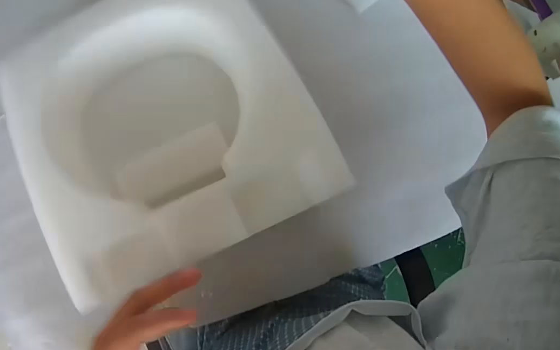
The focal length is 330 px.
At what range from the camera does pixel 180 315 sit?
17.5 cm

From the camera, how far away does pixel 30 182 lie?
0.22m

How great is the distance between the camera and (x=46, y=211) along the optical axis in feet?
0.72

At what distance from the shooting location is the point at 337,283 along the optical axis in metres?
0.47

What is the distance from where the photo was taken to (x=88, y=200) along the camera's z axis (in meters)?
0.23

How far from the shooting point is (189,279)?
0.669ft

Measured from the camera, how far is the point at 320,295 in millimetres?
432
